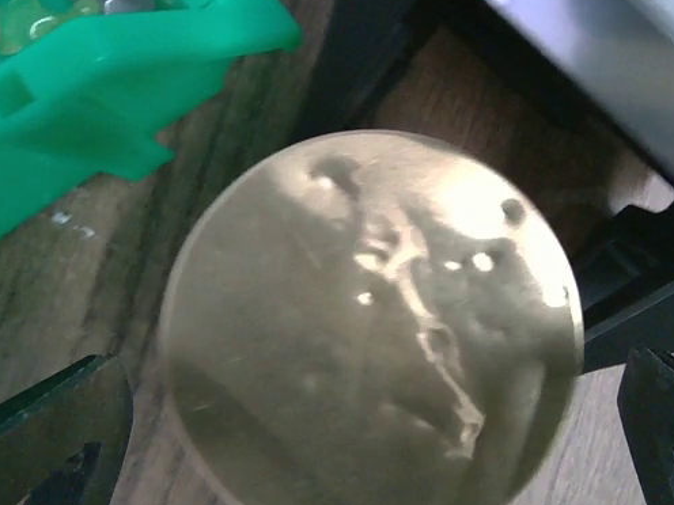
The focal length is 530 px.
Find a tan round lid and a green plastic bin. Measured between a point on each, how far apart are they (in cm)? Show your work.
Tan round lid: pixel (371, 318), depth: about 10.4 cm
Green plastic bin: pixel (69, 110), depth: about 10.2 cm
Difference across the image: about 7.1 cm
Depth difference = 10.4 - 10.2 = 0.2 cm
Total distance = sqrt(difference across the image^2 + depth difference^2) = sqrt(7.1^2 + 0.2^2) = 7.1 cm
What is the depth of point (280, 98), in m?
0.172
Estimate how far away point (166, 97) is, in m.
0.141
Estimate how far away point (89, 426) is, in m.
0.082
